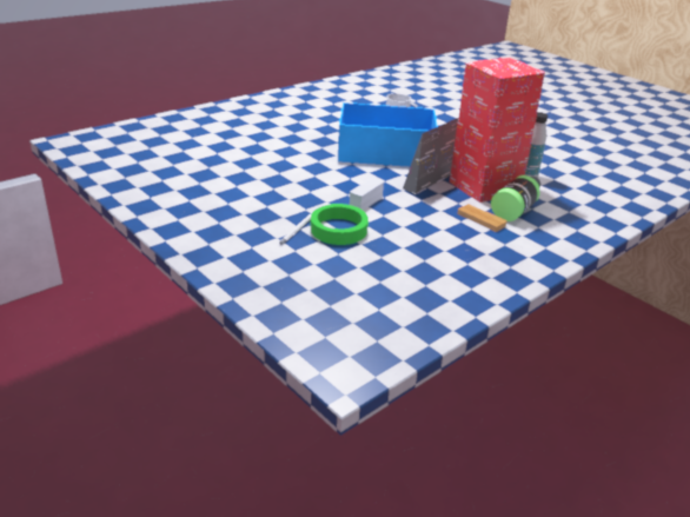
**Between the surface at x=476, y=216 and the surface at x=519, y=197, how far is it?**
83 mm

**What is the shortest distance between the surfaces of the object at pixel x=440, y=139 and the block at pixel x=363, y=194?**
56 mm

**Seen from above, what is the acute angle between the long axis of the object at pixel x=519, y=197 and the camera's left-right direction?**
53°

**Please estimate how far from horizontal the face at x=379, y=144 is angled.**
90°

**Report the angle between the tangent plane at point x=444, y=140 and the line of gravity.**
0°

